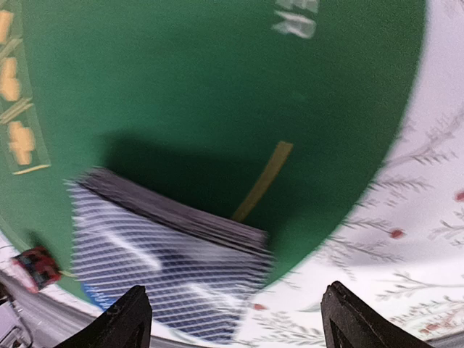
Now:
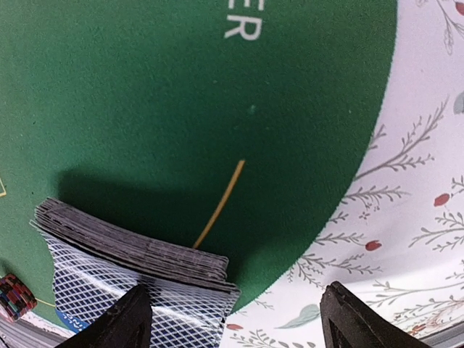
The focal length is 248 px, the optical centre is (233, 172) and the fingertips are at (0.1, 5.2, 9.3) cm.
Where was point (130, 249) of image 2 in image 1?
[172, 216]
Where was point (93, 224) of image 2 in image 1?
[140, 193]
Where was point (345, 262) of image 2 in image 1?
[370, 247]
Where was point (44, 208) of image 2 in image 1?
[89, 178]
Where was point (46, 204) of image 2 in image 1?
[93, 171]
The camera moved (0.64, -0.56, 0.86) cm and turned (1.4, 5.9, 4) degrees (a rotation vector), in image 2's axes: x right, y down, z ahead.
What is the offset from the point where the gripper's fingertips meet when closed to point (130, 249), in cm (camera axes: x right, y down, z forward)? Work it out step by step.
In image 1: (172, 216)
Lens distortion: too large to triangulate
Estimated depth ≈ 8.0 cm
Right of the camera ≈ -3.7 cm
Down from the camera ≈ 2.7 cm
From the fingertips = (right, down, depth) - fingertips = (-3.7, 2.7, 8.0) - (0.1, 5.2, 9.3) = (-3.8, -2.5, -1.3) cm
Would closing now pinch that exact spot? no
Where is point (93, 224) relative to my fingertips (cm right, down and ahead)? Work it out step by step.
In image 1: (140, 193)
Lens distortion: too large to triangulate
Estimated depth ≈ 8.4 cm
Right of the camera ≈ -5.4 cm
Down from the camera ≈ 2.0 cm
From the fingertips = (right, down, depth) - fingertips = (-5.4, 2.0, 8.4) - (0.1, 5.2, 9.3) = (-5.5, -3.2, -0.9) cm
Would closing now pinch that exact spot? no
